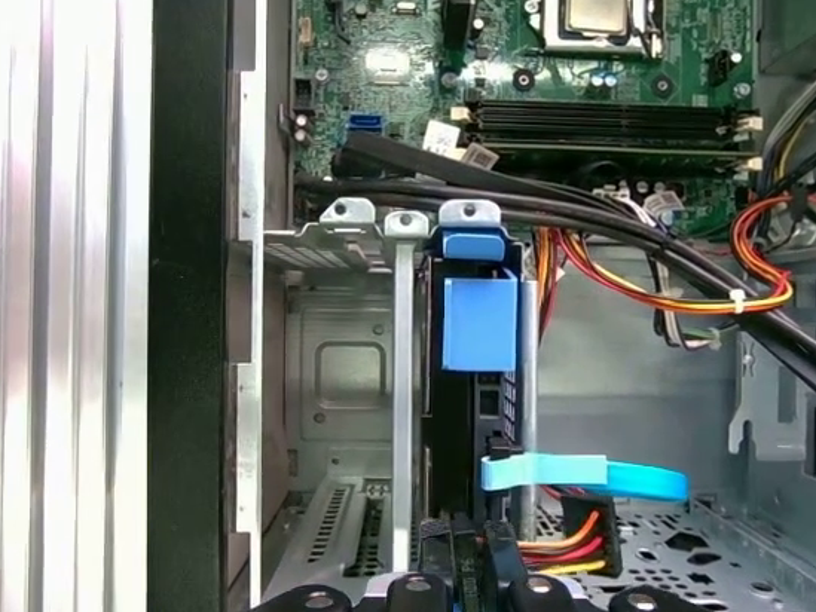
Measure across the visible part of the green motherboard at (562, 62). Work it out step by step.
Physical size ~ 24.5 cm
Edge pixels: (295, 62), (754, 62)
Size in the image = 754 - 295 = 459 px
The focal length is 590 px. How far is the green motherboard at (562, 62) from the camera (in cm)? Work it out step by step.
Distance = focal length * physical size / size in the image = 590 * 24.5 / 459 = 31.5 cm
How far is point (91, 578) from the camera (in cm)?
31.7
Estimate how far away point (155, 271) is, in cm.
14.5
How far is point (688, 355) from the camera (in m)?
0.329
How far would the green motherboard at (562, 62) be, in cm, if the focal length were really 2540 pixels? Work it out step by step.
Distance = focal length * physical size / size in the image = 2540 * 24.5 / 459 = 135.6 cm
